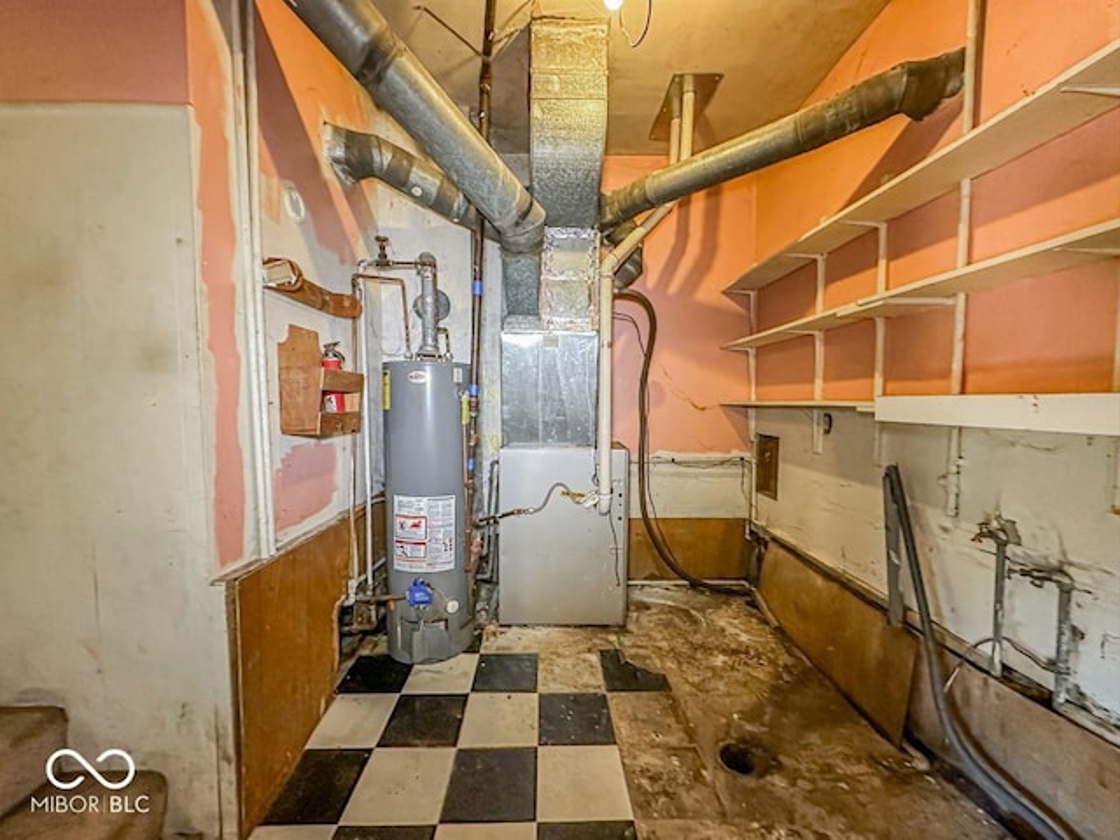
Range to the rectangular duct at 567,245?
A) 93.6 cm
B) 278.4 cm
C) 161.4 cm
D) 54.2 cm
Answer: B) 278.4 cm
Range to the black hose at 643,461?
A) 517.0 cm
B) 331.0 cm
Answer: B) 331.0 cm
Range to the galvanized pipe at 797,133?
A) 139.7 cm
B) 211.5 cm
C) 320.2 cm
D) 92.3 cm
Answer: B) 211.5 cm
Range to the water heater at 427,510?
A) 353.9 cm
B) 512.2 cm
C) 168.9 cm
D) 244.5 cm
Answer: D) 244.5 cm
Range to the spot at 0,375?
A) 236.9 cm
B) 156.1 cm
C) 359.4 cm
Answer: B) 156.1 cm
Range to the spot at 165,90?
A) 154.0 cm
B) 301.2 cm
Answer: A) 154.0 cm
